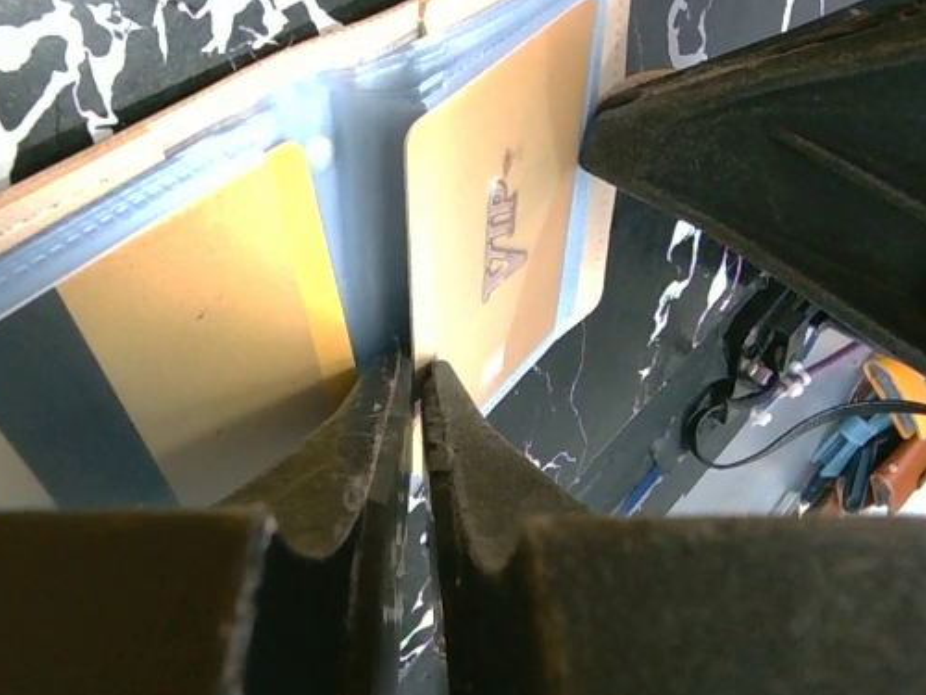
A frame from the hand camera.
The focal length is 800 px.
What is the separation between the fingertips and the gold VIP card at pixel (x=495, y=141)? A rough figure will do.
4 cm

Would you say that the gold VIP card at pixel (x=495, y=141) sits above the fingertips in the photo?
yes

